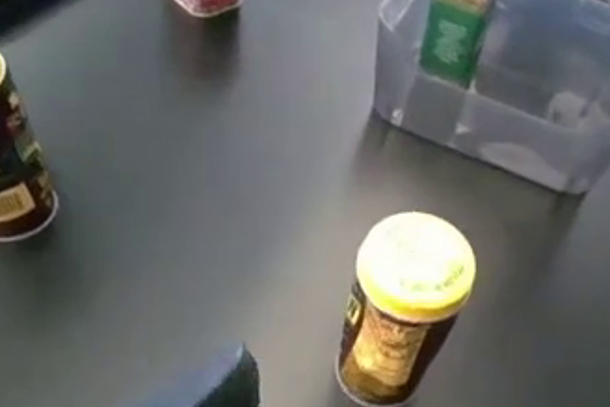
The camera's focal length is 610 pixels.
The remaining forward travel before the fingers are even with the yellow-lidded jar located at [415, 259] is 16 centimeters.
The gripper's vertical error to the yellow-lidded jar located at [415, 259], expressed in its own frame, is 3 centimeters down.
